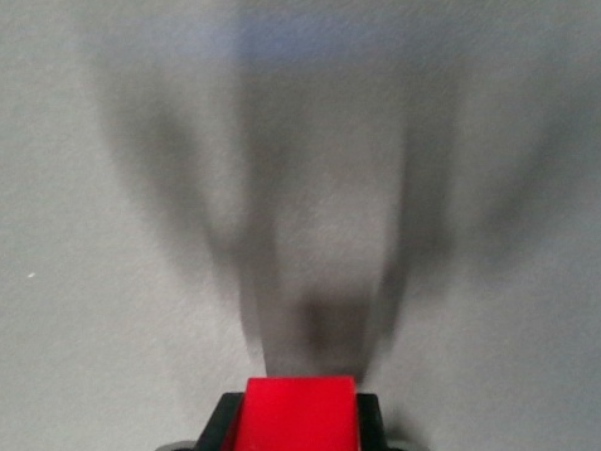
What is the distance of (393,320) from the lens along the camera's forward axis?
6.34 inches

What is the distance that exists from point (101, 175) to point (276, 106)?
5.3cm

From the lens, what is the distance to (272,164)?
13.7 centimetres

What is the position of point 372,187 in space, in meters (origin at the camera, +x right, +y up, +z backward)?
(0.021, 0.011, -0.139)

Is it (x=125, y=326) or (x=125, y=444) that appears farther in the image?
(x=125, y=444)

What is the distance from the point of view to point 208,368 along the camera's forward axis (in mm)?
172

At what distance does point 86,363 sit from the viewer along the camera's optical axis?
0.172 metres

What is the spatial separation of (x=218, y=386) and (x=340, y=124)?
10.5cm

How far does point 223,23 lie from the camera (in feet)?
0.394

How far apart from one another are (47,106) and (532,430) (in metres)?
0.201

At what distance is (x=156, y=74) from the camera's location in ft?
0.415

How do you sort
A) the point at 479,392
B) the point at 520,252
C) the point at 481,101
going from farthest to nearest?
the point at 479,392 → the point at 520,252 → the point at 481,101

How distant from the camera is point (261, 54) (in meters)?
0.123

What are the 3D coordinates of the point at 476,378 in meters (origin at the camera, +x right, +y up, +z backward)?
(0.065, -0.056, -0.173)

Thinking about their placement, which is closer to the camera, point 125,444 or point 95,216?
point 95,216

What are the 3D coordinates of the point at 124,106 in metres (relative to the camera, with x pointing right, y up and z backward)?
(-0.046, 0.031, -0.130)

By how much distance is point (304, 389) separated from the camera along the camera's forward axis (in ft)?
0.485

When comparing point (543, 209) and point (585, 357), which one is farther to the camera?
point (585, 357)

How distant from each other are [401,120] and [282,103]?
0.031 metres

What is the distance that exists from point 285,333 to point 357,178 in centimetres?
6.0

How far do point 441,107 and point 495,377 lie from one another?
0.337 feet

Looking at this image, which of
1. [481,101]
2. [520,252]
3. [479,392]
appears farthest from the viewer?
[479,392]

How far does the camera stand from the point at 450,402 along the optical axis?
179 mm
